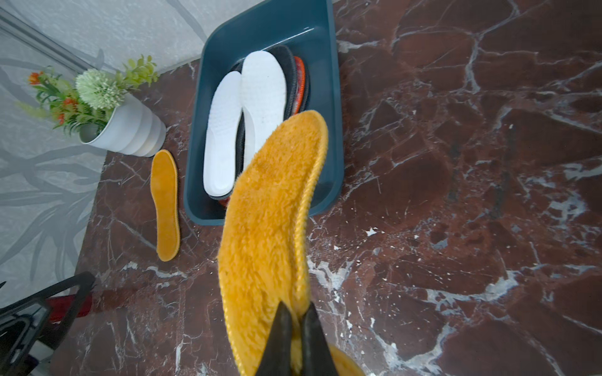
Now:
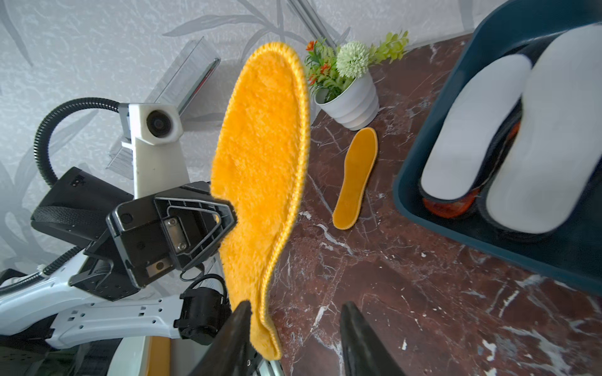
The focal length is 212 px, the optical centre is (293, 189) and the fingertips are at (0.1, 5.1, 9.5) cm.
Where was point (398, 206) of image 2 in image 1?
[192, 217]
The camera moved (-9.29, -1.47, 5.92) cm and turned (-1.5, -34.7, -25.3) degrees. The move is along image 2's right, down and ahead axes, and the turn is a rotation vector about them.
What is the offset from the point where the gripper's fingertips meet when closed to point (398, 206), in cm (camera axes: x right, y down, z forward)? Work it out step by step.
Same point in image 1: (192, 217)
Lens distortion: small
With the camera's turn undone = (192, 217) rotated by (1.5, 34.7, 25.3) degrees = (323, 195)
Disparity in x = 323 - 398 = -75 px
Pixels from centre = 323 - 293 = 30 px
Depth = (focal length * move right - pixels from centre * move ahead) / disparity = (212 * (-9.29) - 30 * 5.92) / (-75) = (-1969.48 - 177.6) / (-75) = -2147.08 / (-75) = 28.6 cm
Right of the camera = (x - centre x) * depth / focal length = (398 - 293) * 28.6 / 212 = 14.2 cm
Down from the camera = (y - centre y) * depth / focal length = (206 - 189) * 28.6 / 212 = 2.3 cm
Offset = (right, down, depth) - fingertips = (14.2, 2.3, 28.6) - (0.1, 5.1, 9.5) = (14.1, -2.8, 19.1) cm
Between the fingers? no
